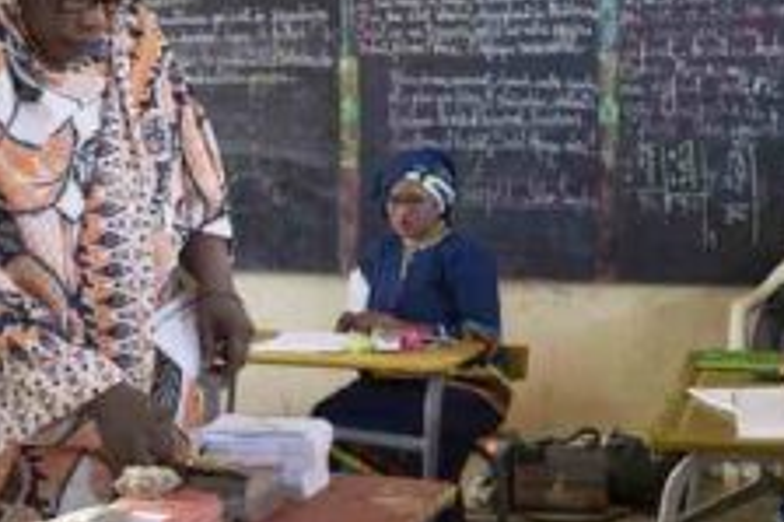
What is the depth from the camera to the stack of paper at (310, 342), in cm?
362.7
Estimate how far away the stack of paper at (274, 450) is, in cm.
186.3
